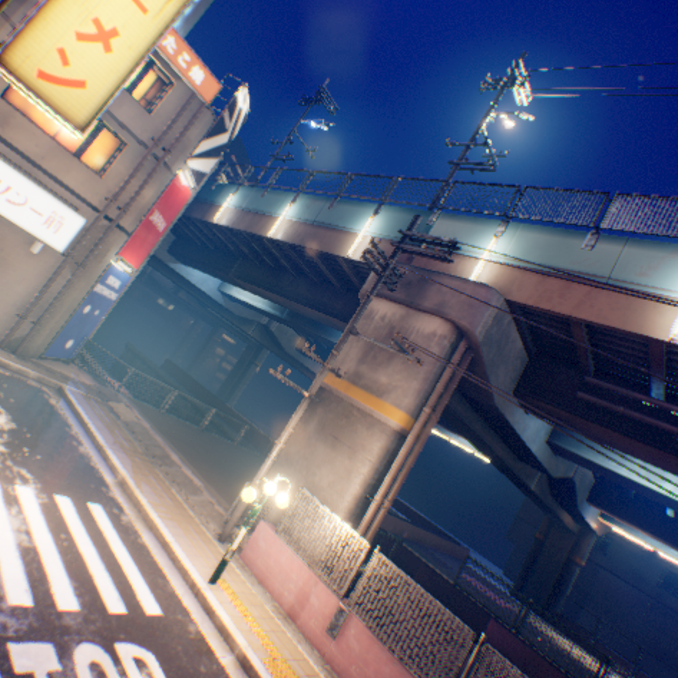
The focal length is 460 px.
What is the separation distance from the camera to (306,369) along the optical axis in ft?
161

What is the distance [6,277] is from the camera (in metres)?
14.5

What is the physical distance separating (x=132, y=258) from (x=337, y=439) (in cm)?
1192

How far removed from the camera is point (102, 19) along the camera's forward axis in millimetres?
5917

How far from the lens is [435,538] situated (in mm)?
34305

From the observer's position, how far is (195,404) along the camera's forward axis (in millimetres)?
30407

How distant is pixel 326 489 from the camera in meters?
12.6

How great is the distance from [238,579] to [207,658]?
8.97ft

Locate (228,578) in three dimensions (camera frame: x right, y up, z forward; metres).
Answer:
(-2.37, -5.01, 9.97)

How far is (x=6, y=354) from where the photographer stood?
47.6 feet

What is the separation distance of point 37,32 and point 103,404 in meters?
13.3

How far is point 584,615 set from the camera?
43.1 metres

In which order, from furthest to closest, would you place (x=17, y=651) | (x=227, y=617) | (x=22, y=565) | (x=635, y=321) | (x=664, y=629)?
(x=664, y=629) > (x=635, y=321) > (x=227, y=617) > (x=22, y=565) > (x=17, y=651)

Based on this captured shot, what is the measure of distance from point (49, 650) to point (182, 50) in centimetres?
1790

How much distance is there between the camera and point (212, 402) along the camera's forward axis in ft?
99.2

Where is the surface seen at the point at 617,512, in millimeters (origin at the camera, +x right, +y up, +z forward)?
(14985, -9282, 27044)

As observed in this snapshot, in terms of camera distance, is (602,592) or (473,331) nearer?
(473,331)

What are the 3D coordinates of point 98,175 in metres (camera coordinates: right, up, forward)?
(-8.65, 5.87, 15.41)

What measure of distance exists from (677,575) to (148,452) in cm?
4640

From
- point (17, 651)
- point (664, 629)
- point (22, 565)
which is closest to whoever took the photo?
point (17, 651)

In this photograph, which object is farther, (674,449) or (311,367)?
(311,367)

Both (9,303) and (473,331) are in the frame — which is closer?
(473,331)

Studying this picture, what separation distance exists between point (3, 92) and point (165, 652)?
1554 cm
